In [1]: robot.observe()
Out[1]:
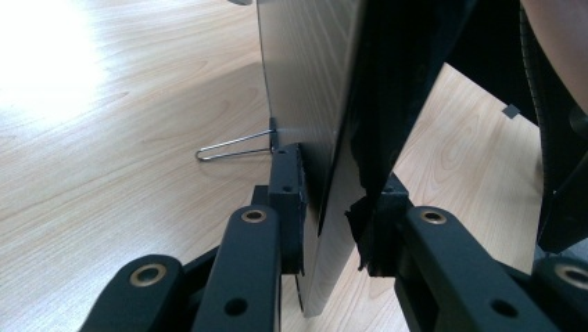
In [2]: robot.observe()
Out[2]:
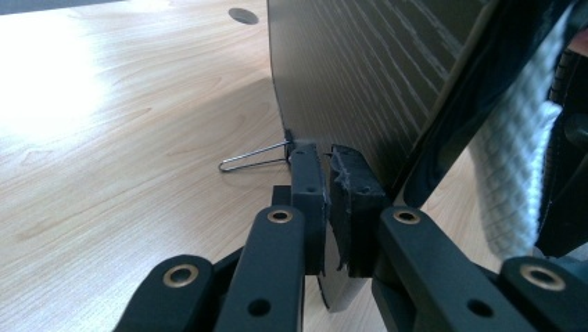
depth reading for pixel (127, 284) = 200 mm
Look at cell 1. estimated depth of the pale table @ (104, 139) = 247 mm
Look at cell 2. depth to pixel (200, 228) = 240 mm
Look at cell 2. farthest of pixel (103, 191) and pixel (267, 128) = pixel (267, 128)
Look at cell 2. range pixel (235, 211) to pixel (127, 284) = 94 mm
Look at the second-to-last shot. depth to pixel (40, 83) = 259 mm
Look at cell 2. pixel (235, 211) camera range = 258 mm
